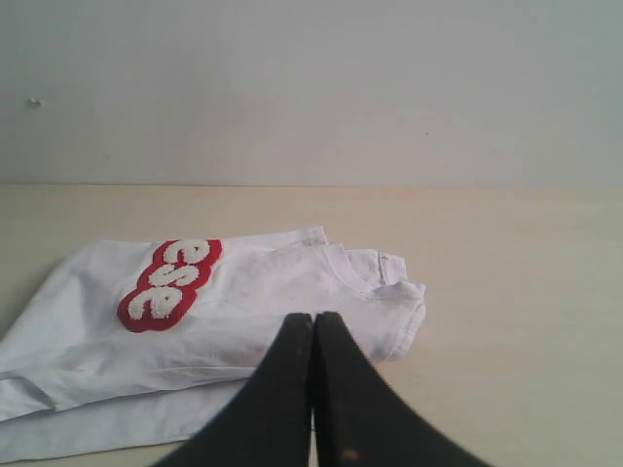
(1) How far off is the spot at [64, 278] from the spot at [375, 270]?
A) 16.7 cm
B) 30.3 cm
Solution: B
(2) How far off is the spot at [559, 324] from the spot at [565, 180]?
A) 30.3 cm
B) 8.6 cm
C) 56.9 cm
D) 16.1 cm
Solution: A
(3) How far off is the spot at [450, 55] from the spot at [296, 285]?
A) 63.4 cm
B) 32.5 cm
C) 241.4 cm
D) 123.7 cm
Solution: B
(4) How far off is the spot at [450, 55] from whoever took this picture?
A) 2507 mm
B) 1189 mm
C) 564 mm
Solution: C
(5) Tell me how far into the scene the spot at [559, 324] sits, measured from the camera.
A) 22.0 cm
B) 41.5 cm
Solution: B
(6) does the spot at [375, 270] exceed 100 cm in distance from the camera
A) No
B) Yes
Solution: A
